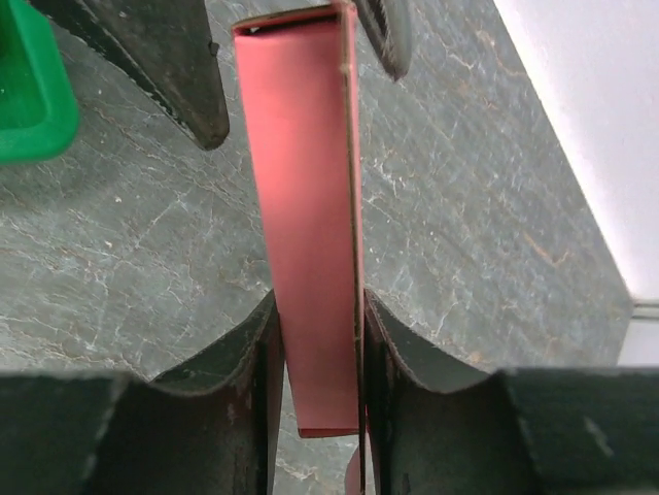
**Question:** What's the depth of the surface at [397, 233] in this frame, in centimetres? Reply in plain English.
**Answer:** Relative to the camera, the surface at [397, 233] sits at a depth of 35.4 cm.

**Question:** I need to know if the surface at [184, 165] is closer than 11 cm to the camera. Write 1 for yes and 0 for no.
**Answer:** 0

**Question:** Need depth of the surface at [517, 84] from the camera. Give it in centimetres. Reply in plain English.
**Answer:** In this image, the depth of the surface at [517, 84] is roughly 49.3 cm.

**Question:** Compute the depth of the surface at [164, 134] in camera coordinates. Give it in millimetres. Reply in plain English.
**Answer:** Relative to the camera, the surface at [164, 134] sits at a depth of 248 mm.

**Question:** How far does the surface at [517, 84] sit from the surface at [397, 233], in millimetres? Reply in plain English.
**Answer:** The vector from the surface at [397, 233] to the surface at [517, 84] has a length of 291 mm.

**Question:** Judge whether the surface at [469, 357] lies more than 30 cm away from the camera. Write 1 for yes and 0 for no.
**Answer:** 1

